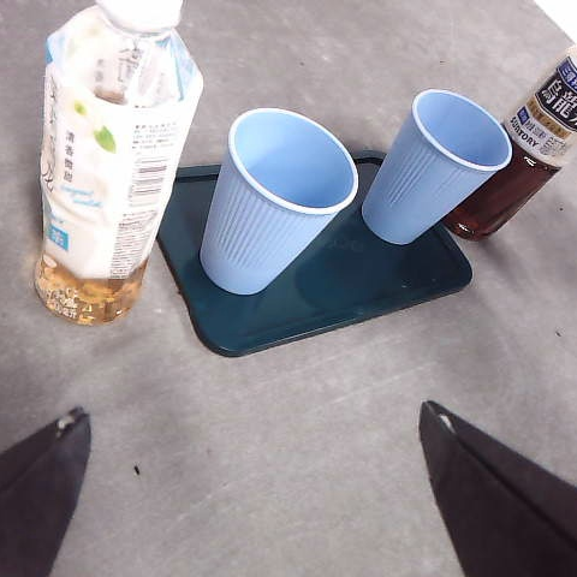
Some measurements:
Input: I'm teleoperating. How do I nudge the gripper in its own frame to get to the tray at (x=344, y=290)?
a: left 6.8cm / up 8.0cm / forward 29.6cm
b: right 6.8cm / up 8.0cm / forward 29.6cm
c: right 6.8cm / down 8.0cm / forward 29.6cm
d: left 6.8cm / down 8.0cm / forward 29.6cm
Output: c: right 6.8cm / down 8.0cm / forward 29.6cm
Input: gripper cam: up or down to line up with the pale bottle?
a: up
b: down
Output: a: up
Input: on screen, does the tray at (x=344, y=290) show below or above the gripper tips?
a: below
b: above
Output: b: above
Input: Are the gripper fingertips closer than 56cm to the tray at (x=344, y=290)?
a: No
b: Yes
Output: b: Yes
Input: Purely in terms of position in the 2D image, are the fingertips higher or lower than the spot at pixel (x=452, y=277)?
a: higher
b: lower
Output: b: lower
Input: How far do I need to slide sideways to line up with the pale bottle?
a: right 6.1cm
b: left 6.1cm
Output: b: left 6.1cm
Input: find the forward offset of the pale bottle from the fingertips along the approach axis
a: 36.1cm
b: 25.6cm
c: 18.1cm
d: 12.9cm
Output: d: 12.9cm
